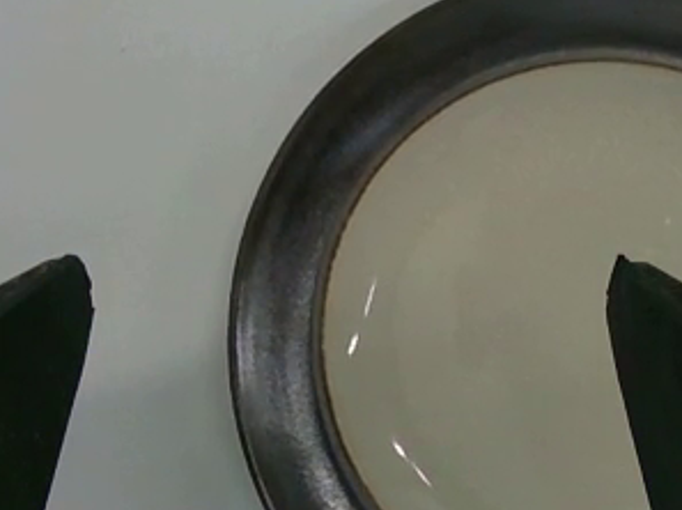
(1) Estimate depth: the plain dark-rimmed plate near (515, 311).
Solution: 27.9 cm
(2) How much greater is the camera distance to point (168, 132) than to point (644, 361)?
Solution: 19.3 cm
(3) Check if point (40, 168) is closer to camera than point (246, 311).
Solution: No
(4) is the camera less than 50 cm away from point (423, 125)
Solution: Yes
